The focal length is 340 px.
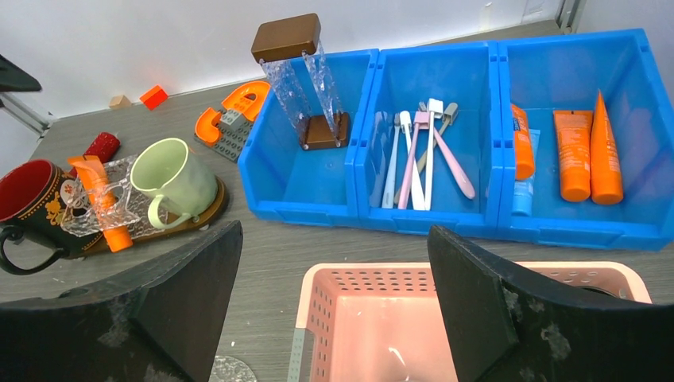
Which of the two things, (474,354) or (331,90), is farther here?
(331,90)

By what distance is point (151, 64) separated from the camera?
0.717 metres

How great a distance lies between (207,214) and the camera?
19.96 inches

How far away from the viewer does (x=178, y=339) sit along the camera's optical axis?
0.093m

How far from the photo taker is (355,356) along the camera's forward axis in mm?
376

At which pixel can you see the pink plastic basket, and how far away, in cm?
[381, 326], 38.6 cm

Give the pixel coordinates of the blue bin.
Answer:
(429, 219)

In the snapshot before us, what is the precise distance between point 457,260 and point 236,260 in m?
0.088

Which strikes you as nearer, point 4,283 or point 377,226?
point 377,226

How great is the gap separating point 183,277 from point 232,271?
45mm

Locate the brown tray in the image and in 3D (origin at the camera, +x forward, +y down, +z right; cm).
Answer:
(203, 220), at (50.4, 4.2, -19.8)

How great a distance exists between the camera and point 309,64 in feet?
1.379

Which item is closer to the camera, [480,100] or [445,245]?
[445,245]

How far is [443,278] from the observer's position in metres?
0.126

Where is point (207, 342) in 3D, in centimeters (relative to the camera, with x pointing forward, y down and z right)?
(11.4, 5.0, -4.4)

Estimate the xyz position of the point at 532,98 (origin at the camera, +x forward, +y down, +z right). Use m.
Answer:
(0.481, -0.132, 0.273)

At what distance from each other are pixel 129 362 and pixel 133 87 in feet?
2.807

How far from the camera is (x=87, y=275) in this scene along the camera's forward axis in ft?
1.754

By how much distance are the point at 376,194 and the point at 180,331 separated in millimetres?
356

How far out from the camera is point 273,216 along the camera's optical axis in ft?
1.528
